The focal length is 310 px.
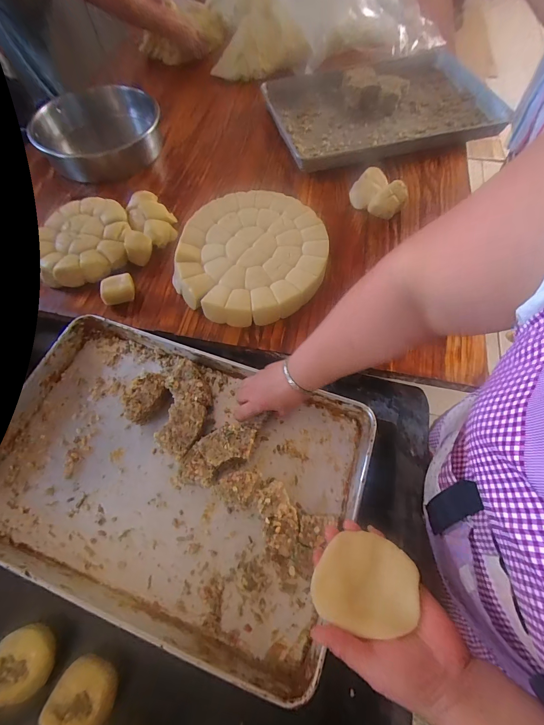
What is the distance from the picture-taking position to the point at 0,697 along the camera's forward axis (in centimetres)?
37.8

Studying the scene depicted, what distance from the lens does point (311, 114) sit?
3.122 ft

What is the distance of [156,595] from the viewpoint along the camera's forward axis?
1.508 ft

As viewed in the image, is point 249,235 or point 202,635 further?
point 249,235

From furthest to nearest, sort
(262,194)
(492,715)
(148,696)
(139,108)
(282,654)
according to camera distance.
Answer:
(139,108) > (262,194) > (148,696) > (282,654) > (492,715)

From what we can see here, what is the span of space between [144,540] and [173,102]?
133.5 centimetres

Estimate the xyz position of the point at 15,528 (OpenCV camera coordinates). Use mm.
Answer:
(-411, 266, 498)

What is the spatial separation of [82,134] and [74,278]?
600mm

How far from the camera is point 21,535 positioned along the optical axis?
0.494 m

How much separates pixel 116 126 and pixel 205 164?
1.160 feet

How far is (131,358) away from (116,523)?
11.63 inches

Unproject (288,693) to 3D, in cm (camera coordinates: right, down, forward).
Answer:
(2.0, 41.3, 38.9)

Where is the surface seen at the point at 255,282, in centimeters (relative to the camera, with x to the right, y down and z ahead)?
(-3.3, -15.6, 60.5)

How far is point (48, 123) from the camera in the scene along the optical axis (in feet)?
2.677

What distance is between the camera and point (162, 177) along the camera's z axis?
0.871m

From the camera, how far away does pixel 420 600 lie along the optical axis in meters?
0.306

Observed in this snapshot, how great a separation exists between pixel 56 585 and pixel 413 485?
1.824 feet

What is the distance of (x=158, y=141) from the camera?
0.897 meters

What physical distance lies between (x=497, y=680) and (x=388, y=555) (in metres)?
0.113

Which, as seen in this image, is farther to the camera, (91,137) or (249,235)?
(91,137)

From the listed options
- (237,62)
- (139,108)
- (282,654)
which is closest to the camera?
(282,654)

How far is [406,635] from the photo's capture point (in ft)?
0.947

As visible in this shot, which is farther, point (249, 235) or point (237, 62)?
point (237, 62)
